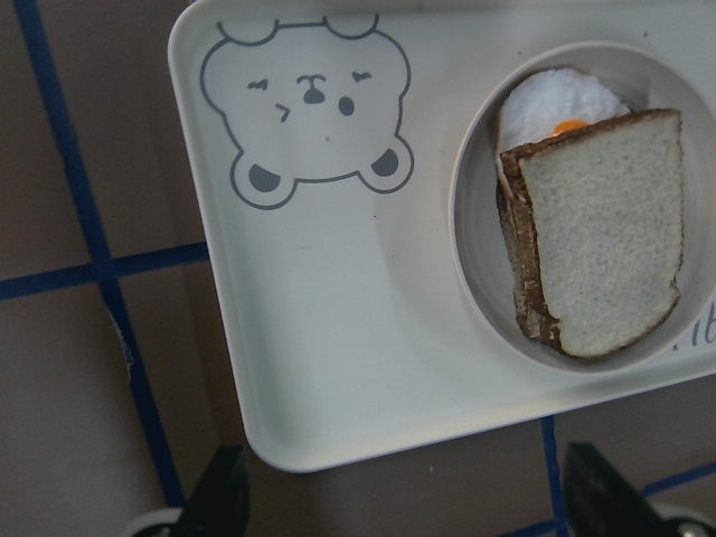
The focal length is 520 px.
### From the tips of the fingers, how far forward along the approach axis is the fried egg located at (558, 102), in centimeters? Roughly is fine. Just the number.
14

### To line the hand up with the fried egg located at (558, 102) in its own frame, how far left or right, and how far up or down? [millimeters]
right 93, up 134

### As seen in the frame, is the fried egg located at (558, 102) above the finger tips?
yes

